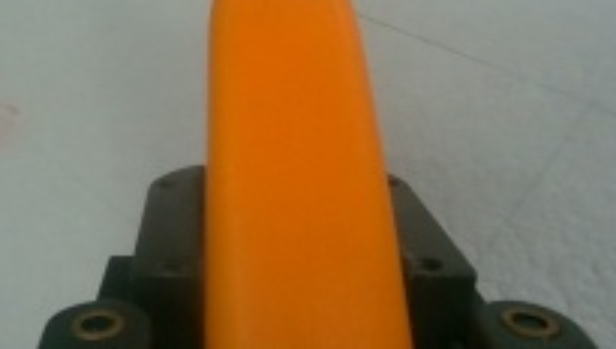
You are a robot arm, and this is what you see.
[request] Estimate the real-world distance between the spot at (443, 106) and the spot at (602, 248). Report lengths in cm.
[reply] 5.2
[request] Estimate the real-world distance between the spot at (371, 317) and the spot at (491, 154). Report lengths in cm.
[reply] 10.6
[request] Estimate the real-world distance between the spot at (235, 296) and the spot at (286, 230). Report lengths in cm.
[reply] 1.0
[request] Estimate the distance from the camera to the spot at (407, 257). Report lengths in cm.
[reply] 8.4
